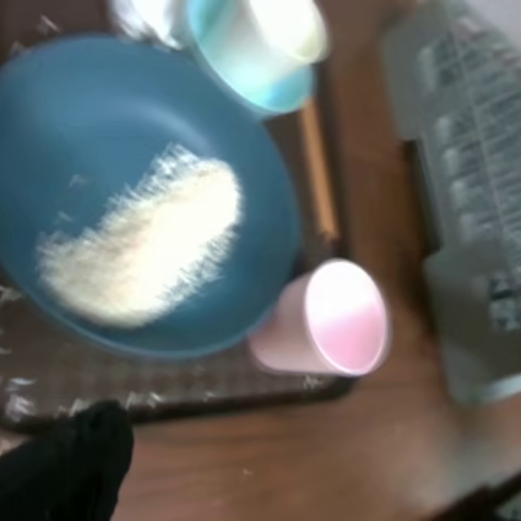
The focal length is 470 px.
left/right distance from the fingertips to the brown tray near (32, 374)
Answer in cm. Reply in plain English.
The left/right displacement of the brown tray near (32, 374) relative to the tool tip is 15.9 cm left.
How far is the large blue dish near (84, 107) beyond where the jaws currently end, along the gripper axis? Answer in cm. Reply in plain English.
The approach-axis offset between the TCP and the large blue dish near (84, 107) is 24.5 cm.
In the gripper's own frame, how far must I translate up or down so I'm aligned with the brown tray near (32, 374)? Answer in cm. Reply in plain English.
For the arm to point straight at the brown tray near (32, 374), its up/down shift in the gripper's frame is 9.3 cm down.
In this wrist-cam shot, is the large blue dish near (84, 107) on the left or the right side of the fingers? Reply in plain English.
To reach the large blue dish near (84, 107), the hand has to go left.
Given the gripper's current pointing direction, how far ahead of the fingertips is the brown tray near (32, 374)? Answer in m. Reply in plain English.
For the fingertips to be even with the brown tray near (32, 374), the arm must advance 0.128 m.
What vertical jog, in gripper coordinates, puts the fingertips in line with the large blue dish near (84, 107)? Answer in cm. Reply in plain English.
The up/down offset of the large blue dish near (84, 107) from the tool axis, in gripper coordinates, is 2.8 cm up.
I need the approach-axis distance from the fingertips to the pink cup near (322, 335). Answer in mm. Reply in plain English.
Looking down the gripper's axis, the fingertips are behind the pink cup near (322, 335) by 185 mm.
